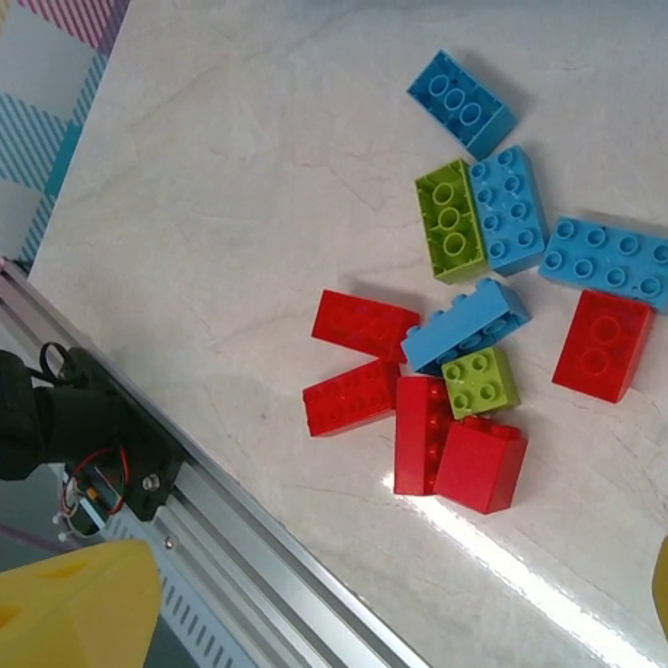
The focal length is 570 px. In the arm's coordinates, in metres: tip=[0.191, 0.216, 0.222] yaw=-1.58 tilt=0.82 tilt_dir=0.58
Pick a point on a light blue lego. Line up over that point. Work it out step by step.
Light blue lego: pixel (467, 109)
Where the gripper would land: (630, 496)
Offset right in the picture: about -0.066 m
Offset up in the picture: about 0.214 m
Picture right, in the arm's axes = (cos(yaw), sin(yaw)) = (cos(-1.58), sin(-1.58)) = (-0.009, -1.000)
Picture up, in the arm's axes = (-sin(yaw), cos(yaw)) = (1.000, -0.009)
Move = offset right * picture right + offset up * picture up = -0.066 * (-0.009, -1.000) + 0.214 * (1.000, -0.009) = (0.215, 0.064) m
New position = tip + move = (0.191, 0.216) + (0.215, 0.064) = (0.406, 0.280) m
Length of the move = sqrt(0.215^2 + 0.064^2) = 0.224 m
Already lined up (within 0.02 m)? 0.224 >= 0.02, so no
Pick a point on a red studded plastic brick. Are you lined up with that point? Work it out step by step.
Red studded plastic brick: pixel (610, 326)
Where the gripper would land: (630, 496)
Offset right in the picture: about 0.001 m
Offset up in the picture: about 0.078 m
Picture right, in the arm's axes = (cos(yaw), sin(yaw)) = (cos(-1.58), sin(-1.58)) = (-0.009, -1.000)
Picture up, in the arm's axes = (-sin(yaw), cos(yaw)) = (1.000, -0.009)
Move = offset right * picture right + offset up * picture up = 0.001 * (-0.009, -1.000) + 0.078 * (1.000, -0.009) = (0.078, -0.002) m
New position = tip + move = (0.191, 0.216) + (0.078, -0.002) = (0.269, 0.214) m
Length of the move = sqrt(0.078^2 + (-0.002)^2) = 0.078 m
Lined up (within 0.02 m)? 0.078 >= 0.02, so no
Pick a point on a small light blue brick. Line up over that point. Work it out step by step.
Small light blue brick: pixel (591, 255)
Where the gripper would land: (630, 496)
Offset right in the picture: about -0.005 m
Offset up in the picture: about 0.115 m
Picture right, in the arm's axes = (cos(yaw), sin(yaw)) = (cos(-1.58), sin(-1.58)) = (-0.009, -1.000)
Picture up, in the arm's axes = (-sin(yaw), cos(yaw)) = (1.000, -0.009)
Move = offset right * picture right + offset up * picture up = -0.005 * (-0.009, -1.000) + 0.115 * (1.000, -0.009) = (0.115, 0.004) m
New position = tip + move = (0.191, 0.216) + (0.115, 0.004) = (0.306, 0.220) m
Length of the move = sqrt(0.115^2 + 0.004^2) = 0.115 m
Already lined up (within 0.02 m)? 0.115 >= 0.02, so no
